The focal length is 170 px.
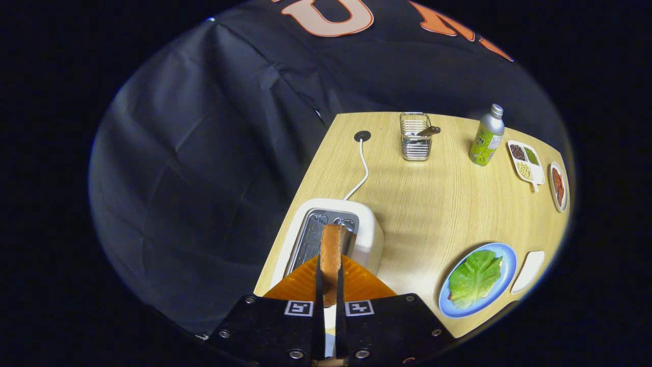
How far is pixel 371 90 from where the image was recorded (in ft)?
2.001

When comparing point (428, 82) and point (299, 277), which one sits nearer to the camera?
point (299, 277)

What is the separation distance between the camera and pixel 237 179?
67.4 cm

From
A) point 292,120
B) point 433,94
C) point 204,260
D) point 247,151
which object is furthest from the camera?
point 292,120

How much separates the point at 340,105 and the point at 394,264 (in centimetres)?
87.7

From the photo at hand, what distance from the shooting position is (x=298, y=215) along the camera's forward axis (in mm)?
249

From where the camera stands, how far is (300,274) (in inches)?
4.15

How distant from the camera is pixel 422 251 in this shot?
0.286 metres

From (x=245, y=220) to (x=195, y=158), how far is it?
1.317ft

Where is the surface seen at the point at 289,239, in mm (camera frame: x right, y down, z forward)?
(-62, 85, 234)

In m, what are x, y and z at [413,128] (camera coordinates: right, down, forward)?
(0.212, -0.181, 0.365)

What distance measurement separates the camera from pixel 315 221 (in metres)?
0.234

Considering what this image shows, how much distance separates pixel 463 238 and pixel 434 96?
0.588 meters

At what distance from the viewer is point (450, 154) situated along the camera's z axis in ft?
1.186

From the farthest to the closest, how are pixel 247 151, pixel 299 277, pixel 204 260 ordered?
pixel 247 151 > pixel 204 260 > pixel 299 277

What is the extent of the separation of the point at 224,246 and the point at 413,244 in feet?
2.404

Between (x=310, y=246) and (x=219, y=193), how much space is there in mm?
591

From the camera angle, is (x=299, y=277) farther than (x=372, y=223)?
No

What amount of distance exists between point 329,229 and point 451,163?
0.393m

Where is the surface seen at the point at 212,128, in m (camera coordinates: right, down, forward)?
(-0.502, -0.300, 0.527)

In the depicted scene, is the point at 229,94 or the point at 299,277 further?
the point at 229,94

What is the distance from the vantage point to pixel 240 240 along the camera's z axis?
677mm

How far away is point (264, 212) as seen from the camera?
81.4cm
